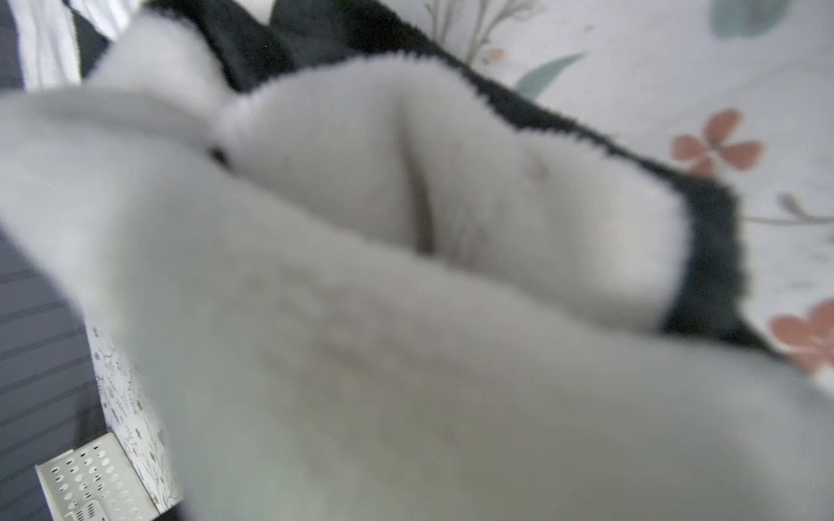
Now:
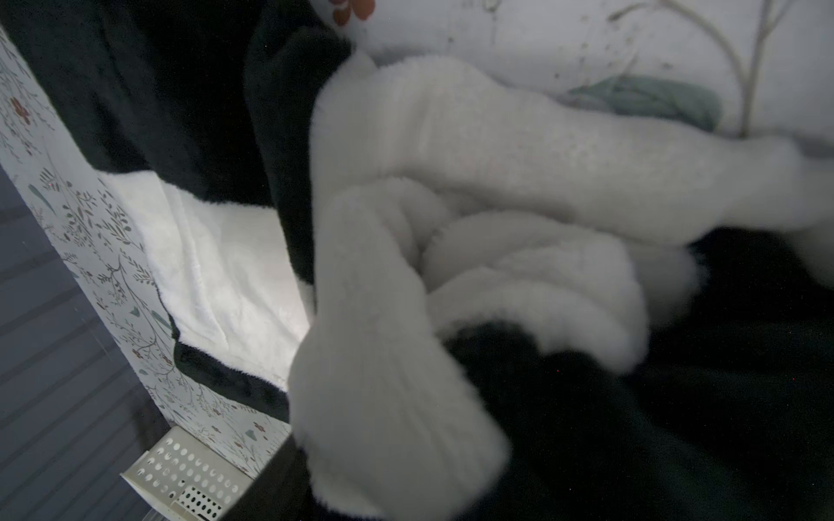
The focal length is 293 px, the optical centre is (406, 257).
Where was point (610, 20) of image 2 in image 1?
out of view
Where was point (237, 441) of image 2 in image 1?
[151, 450]
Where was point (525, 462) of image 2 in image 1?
moved
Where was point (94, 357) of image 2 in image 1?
[61, 332]
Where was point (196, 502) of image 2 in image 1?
out of view
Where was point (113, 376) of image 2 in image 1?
[73, 359]
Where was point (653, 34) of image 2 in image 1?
out of view
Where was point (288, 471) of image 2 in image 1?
on the gripper
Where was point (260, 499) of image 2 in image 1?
on the gripper
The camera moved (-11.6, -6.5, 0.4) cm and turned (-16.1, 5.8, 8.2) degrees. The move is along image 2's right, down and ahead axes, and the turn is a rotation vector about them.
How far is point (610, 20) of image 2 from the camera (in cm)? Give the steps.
Match in image 1: out of view, so can't triangulate
Depth by eye ≈ 7.4 cm
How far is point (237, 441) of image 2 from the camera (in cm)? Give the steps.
Match in image 1: (151, 450)
Lens distortion: small, but non-square pixels can throw off triangulation
Depth by eye ≈ 41.5 cm
